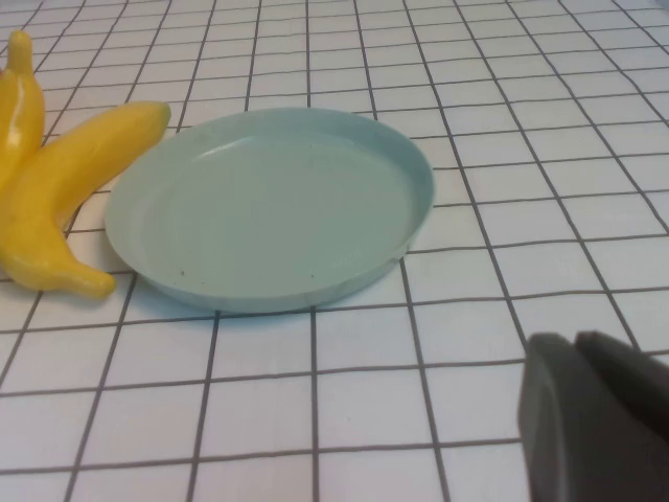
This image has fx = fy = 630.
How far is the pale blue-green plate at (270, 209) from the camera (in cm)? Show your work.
Physical size: about 18.2 cm
Edges: (106, 227), (433, 194)
Size in the image = sqrt((433 - 106)^2 + (227 - 194)^2) = 329 px
Depth = focal length * physical size / size in the image = 630 * 18.2 / 329 = 34.9 cm
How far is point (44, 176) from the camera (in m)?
0.348
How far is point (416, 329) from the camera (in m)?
0.302
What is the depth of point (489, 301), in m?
0.316
